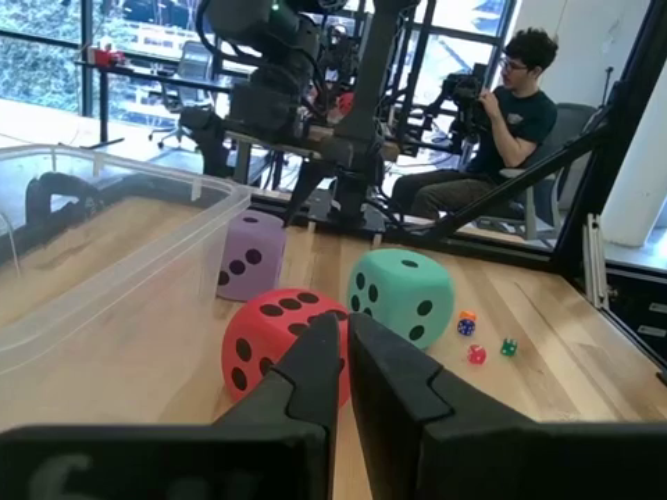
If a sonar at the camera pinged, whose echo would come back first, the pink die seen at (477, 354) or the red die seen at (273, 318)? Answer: the red die
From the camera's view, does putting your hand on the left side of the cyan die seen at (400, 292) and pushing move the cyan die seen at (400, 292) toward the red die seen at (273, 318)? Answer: no
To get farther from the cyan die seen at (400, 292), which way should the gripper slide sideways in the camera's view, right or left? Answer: left
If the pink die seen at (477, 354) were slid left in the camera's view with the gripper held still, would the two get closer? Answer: yes
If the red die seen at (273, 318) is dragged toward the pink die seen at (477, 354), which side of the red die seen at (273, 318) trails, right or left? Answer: left
